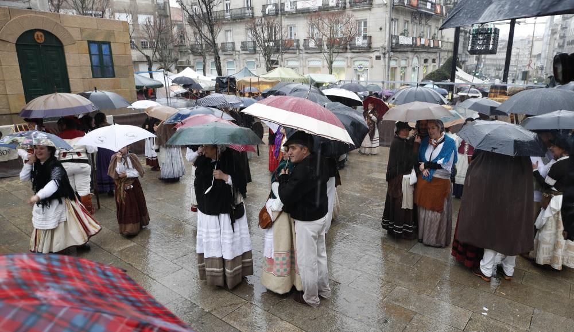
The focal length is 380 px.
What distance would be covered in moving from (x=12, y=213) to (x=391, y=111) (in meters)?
6.52

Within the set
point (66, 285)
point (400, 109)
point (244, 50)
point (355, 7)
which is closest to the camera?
point (66, 285)

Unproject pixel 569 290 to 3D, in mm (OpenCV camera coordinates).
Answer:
(3250, 1438, 4410)

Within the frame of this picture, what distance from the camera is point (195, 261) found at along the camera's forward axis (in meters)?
5.03

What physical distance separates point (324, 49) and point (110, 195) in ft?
94.9

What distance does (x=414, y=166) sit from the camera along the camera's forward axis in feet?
17.3

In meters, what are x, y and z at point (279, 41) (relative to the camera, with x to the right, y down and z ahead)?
(-0.64, -11.18, 34.28)

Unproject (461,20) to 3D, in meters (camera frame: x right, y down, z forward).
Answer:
(1.18, -0.98, 2.58)

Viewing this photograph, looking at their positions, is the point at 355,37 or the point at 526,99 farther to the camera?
the point at 355,37

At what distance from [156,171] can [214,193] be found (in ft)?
19.4

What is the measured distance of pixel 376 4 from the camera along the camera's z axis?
31812 millimetres

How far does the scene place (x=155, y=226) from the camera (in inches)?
243

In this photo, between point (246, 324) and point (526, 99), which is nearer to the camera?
point (246, 324)

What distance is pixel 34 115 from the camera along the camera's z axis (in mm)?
6219

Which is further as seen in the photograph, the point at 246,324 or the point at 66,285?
the point at 246,324

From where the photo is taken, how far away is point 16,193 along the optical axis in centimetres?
771

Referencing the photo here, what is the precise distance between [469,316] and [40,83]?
11983 mm

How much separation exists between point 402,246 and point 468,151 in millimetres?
2948

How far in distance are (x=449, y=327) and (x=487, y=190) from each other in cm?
158

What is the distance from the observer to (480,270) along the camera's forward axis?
15.3 ft

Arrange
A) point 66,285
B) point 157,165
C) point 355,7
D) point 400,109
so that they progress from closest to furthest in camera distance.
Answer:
1. point 66,285
2. point 400,109
3. point 157,165
4. point 355,7

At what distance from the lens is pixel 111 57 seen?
40.5 feet

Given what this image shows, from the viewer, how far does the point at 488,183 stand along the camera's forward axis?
4316 mm
